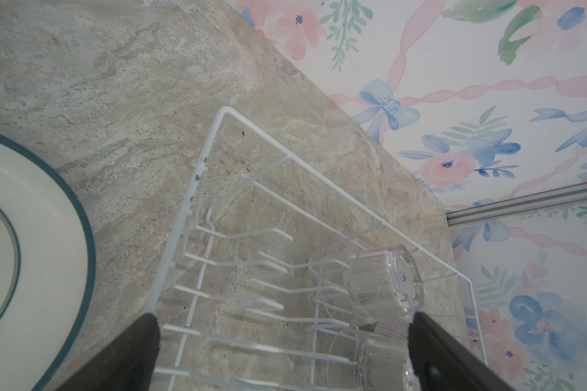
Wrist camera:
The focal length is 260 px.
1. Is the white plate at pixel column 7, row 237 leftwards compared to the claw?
yes
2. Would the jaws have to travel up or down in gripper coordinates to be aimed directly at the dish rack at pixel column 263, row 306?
down
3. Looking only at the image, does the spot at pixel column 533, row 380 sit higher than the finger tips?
no
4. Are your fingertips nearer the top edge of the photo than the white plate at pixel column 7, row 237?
no
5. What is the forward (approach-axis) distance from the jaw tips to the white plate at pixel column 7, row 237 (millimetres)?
71 millimetres
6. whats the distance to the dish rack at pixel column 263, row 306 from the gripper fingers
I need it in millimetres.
202 millimetres
